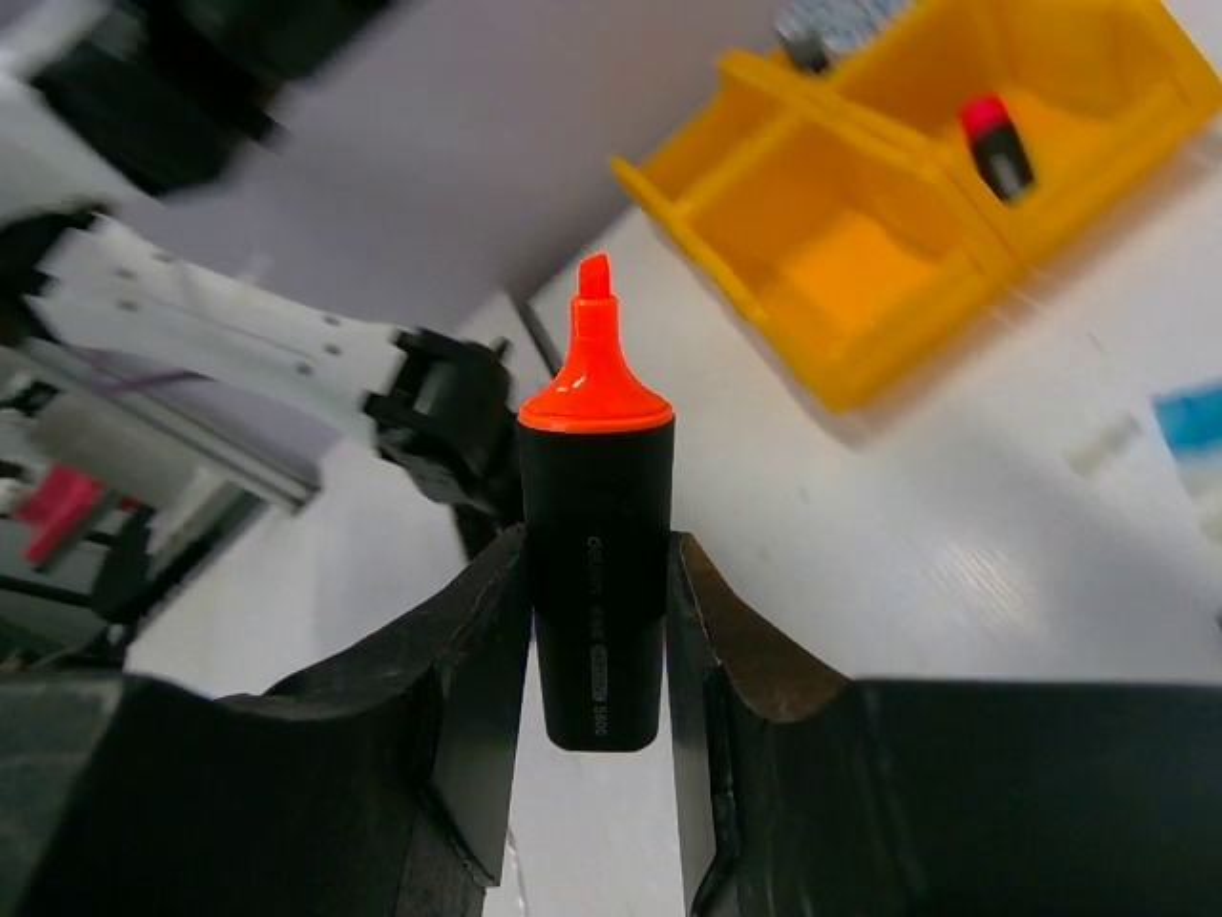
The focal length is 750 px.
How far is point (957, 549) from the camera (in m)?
0.348
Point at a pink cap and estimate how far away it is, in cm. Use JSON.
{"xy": [982, 115], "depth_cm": 46.2}
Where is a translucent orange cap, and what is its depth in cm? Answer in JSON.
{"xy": [596, 396], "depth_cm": 12.7}
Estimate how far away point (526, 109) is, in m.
0.665
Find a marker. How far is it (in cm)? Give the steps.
Location: (596, 434)
Edge pixels: (526, 503), (669, 503)
Size in pixels = 669 − 526 = 143 px
True size ≈ 2.6 cm
Distance from the camera = focal length × true size ÷ size in pixels = 750 × 2.6 ÷ 143 = 13.6 cm
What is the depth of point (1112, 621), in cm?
29.5
